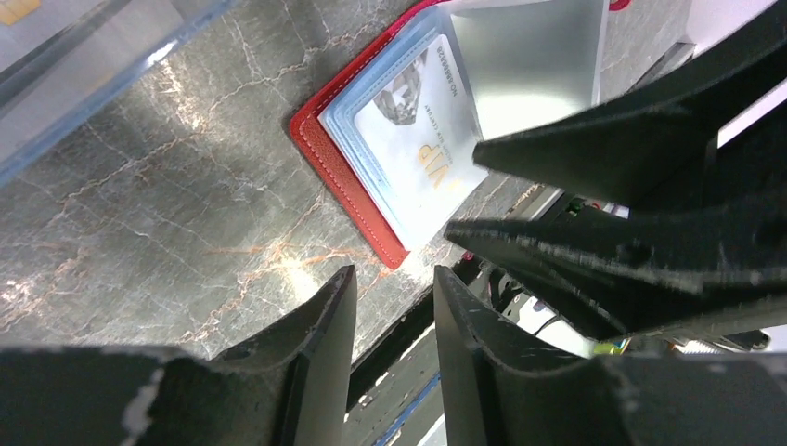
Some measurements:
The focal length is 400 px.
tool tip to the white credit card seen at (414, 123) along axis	6.8 cm
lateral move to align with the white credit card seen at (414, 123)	Right by 0.9 cm
